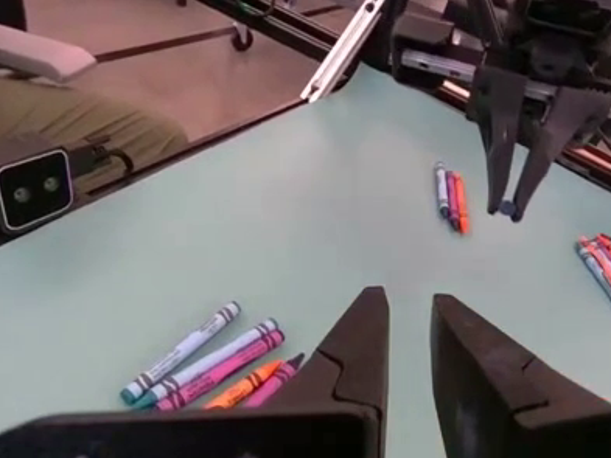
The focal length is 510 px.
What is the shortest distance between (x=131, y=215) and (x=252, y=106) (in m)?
1.99

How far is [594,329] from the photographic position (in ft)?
1.19

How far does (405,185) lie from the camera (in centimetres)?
46.3

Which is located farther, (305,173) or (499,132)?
(305,173)

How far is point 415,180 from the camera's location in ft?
1.56

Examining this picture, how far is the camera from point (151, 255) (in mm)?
339

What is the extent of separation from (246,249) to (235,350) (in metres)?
0.09

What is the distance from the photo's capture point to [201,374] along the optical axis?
0.27m

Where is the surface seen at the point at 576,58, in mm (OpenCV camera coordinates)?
(149, -94, 260)

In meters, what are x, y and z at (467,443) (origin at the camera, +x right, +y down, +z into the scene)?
(0.026, 0.034, 0.078)

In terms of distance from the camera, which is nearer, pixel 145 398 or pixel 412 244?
pixel 145 398

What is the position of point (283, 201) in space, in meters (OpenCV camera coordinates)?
(-0.016, -0.022, 0.410)

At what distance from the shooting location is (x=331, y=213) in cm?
41.2

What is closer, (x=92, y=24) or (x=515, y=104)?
(x=515, y=104)

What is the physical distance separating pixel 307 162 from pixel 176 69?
2.15 meters

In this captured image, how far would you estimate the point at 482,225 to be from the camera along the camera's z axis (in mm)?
440

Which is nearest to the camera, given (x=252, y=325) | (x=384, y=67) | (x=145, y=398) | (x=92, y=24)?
(x=145, y=398)

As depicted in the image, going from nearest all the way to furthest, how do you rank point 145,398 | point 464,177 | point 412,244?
point 145,398 → point 412,244 → point 464,177

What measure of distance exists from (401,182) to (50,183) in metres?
0.28

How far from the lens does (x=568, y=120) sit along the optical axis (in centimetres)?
25.1

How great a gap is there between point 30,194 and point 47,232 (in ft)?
0.10

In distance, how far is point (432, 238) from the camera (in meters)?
0.41

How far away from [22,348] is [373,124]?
385 millimetres
